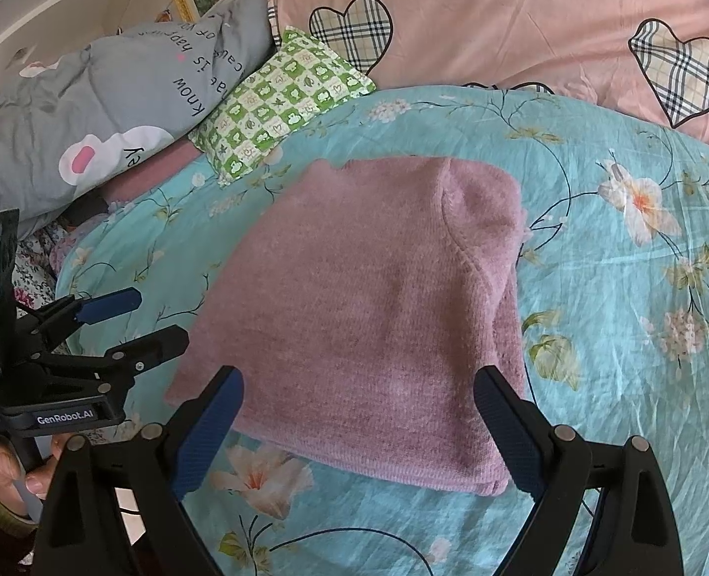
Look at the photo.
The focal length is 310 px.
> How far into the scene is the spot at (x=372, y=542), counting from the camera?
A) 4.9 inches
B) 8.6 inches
A
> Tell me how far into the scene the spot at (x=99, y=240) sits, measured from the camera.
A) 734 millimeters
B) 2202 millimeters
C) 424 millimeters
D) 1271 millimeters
C
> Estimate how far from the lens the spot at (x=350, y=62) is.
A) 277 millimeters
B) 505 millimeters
B
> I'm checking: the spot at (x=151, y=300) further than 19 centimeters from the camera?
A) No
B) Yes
B
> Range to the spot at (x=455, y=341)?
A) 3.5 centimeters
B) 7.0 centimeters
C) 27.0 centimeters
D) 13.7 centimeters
D
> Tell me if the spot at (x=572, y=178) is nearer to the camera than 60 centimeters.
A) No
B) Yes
B
